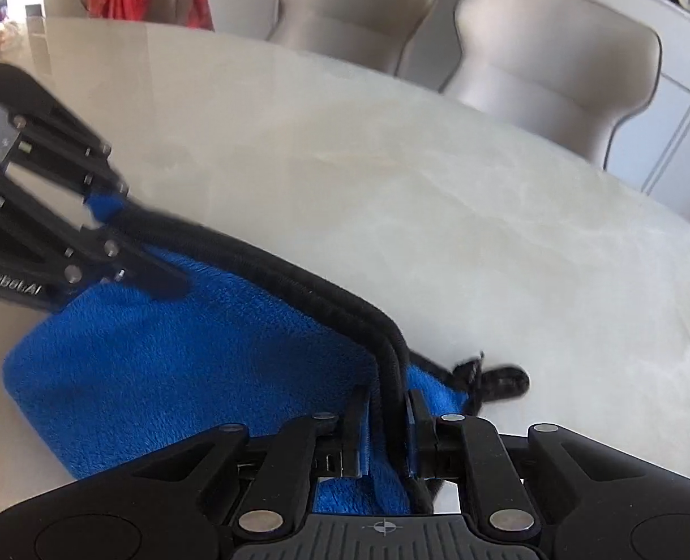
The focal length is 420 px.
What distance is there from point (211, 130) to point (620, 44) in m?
0.81

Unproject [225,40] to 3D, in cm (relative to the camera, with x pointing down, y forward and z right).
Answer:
(-31.6, 48.0, -16.4)

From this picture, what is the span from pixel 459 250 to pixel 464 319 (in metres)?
0.05

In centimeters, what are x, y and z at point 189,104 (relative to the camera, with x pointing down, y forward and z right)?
(-16.8, 36.2, -15.1)

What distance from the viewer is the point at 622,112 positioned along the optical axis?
68.8 centimetres

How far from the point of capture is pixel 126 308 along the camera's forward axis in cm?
17.3

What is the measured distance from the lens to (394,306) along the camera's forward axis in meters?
0.23

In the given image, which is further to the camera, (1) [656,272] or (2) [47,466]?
(1) [656,272]

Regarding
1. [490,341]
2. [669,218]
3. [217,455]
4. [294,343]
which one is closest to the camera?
[217,455]

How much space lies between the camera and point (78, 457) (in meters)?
0.14

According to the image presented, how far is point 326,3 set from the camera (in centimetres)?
88.8

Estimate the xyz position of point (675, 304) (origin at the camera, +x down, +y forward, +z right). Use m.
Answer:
(0.016, 0.254, 0.253)

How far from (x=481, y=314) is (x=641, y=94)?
75.8cm

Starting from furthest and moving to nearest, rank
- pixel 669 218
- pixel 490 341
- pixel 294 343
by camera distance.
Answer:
pixel 669 218 > pixel 490 341 > pixel 294 343

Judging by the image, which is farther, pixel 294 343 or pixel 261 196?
pixel 261 196

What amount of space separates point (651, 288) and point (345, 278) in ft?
0.77

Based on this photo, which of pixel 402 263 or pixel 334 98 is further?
pixel 334 98

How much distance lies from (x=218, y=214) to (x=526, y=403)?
21.8 cm

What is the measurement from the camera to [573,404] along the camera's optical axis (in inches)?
7.79

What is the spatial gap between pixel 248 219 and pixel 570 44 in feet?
2.65

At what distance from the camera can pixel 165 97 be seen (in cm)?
37.1

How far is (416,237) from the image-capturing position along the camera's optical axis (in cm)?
26.7

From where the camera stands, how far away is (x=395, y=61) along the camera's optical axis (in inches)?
33.68
